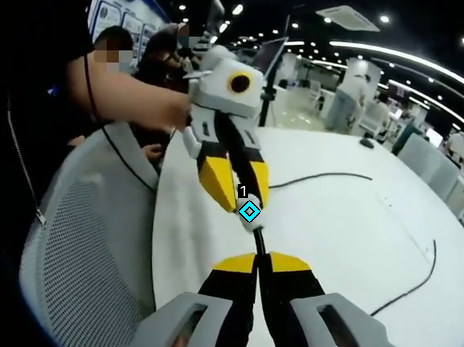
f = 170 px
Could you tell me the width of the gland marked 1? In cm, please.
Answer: 1.8 cm.
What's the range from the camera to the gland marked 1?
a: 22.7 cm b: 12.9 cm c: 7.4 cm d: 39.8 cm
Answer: b
